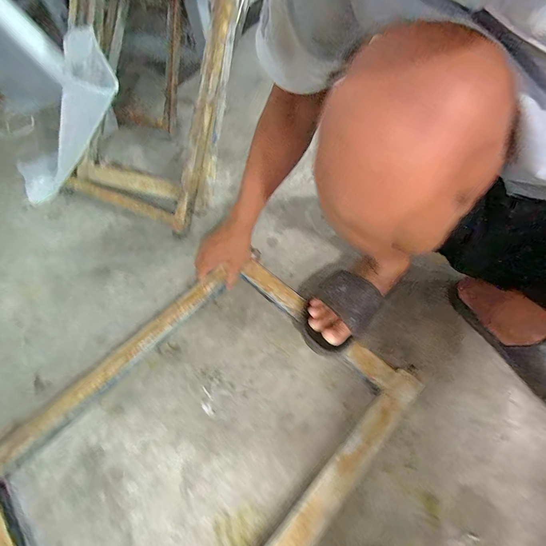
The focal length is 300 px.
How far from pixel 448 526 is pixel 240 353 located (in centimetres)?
36.2

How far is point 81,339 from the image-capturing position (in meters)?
0.550

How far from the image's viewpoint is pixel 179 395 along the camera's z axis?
48.9 centimetres

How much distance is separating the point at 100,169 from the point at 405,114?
807mm

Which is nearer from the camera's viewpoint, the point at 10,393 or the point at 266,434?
the point at 266,434

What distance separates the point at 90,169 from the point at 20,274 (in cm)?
29.8

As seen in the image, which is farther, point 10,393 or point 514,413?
point 10,393

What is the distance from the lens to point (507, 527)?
378 millimetres

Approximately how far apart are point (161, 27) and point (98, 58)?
39.3 cm

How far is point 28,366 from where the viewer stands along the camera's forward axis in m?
0.546

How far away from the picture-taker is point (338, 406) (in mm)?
464

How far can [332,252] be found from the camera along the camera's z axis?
619mm

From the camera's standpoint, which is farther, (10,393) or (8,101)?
(8,101)

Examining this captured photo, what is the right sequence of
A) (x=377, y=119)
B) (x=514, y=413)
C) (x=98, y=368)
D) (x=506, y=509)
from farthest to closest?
(x=98, y=368), (x=514, y=413), (x=506, y=509), (x=377, y=119)

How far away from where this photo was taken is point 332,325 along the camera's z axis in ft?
1.511

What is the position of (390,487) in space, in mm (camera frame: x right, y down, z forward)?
(160, 292, 407)

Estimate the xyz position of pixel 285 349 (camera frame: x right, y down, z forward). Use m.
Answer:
(0.021, 0.133, 0.516)

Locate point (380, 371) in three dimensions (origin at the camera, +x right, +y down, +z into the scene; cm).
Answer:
(16.8, 15.3, 46.8)

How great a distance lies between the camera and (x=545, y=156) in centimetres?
20.7

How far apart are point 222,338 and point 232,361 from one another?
0.046 metres

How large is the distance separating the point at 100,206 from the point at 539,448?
0.925 m

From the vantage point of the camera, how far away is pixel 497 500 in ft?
1.285

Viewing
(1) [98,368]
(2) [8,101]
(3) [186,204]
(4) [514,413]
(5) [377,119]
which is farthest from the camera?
(2) [8,101]
